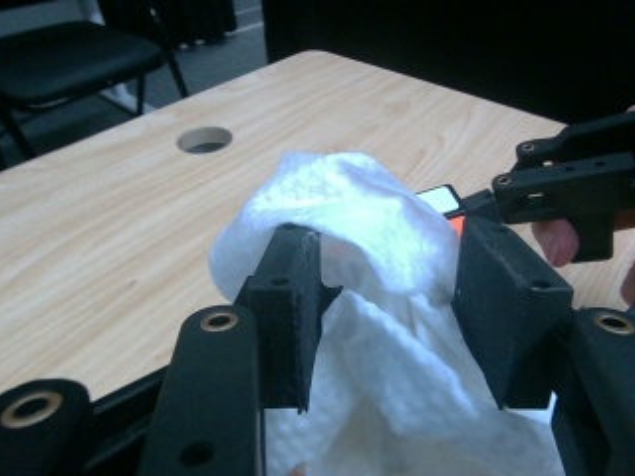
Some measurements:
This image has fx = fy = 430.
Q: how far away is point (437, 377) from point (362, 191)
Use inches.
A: 2 inches.
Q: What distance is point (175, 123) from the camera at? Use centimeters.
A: 43 centimeters.
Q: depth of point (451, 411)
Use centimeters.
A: 8 centimeters.
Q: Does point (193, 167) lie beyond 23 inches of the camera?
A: Nope.
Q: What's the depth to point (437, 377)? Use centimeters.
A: 8 centimeters.
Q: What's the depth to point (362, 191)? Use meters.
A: 0.12 meters.
